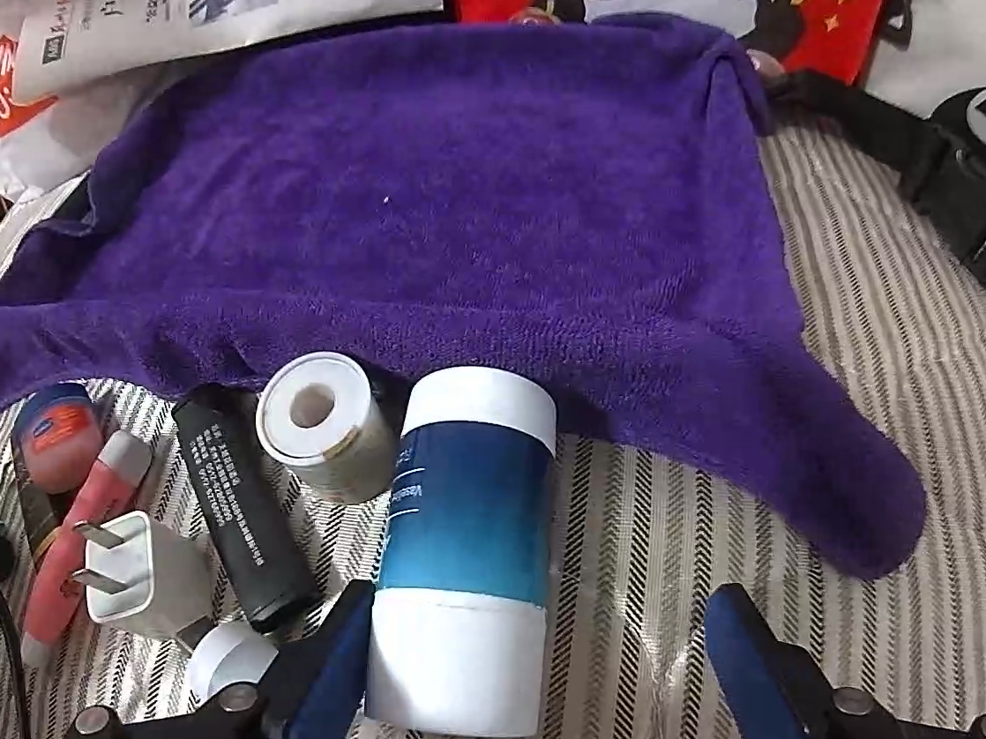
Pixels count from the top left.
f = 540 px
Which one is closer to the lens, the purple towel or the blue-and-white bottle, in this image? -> blue-and-white bottle
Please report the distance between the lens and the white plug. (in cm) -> 10.5
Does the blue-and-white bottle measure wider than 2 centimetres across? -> Yes
